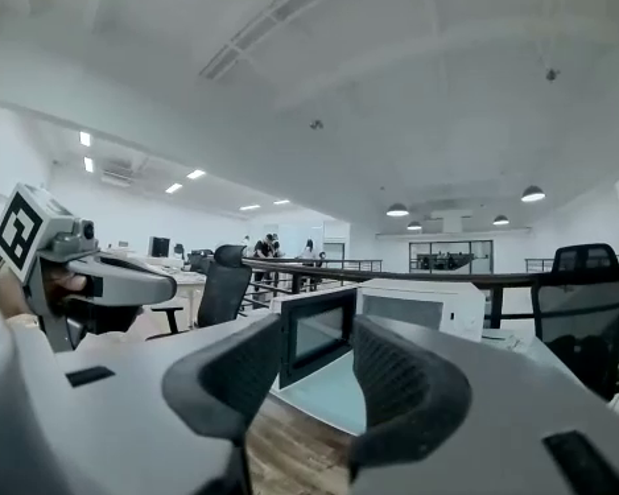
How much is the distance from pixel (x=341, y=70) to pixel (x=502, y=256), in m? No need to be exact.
Roughly 6.1 m in a straight line.
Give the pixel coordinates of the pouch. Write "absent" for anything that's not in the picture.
absent
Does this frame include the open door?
yes
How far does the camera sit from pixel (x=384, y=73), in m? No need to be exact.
That's 2.0 m.
